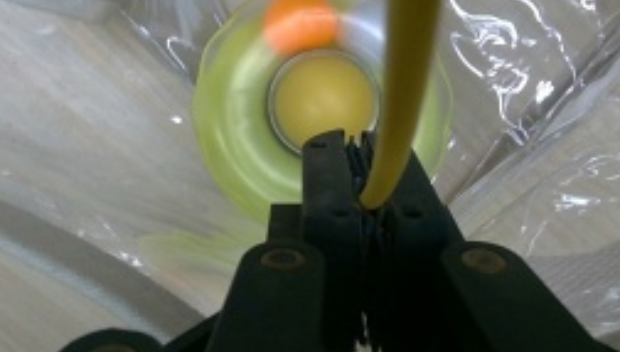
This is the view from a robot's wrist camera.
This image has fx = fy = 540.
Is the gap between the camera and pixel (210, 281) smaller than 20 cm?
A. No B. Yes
A
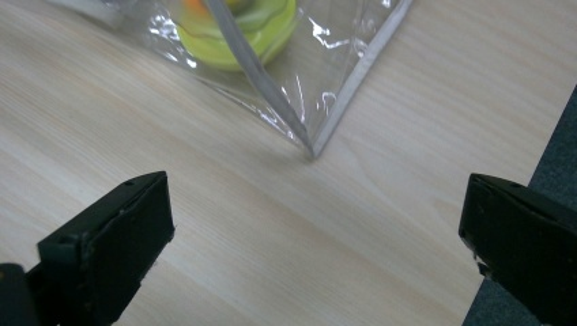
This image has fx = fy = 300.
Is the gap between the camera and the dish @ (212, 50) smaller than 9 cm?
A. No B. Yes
A
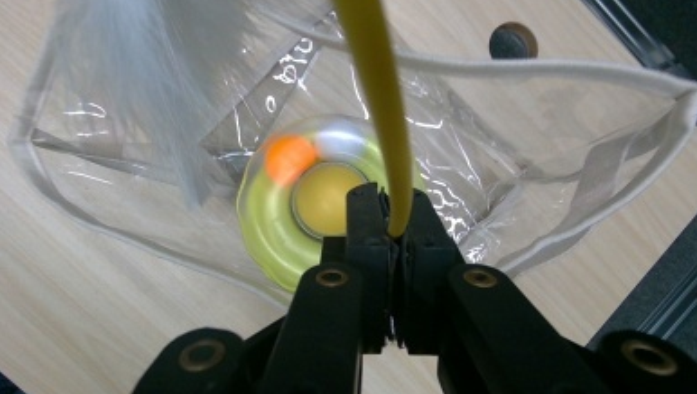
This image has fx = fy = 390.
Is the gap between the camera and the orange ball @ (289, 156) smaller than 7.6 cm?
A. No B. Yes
A
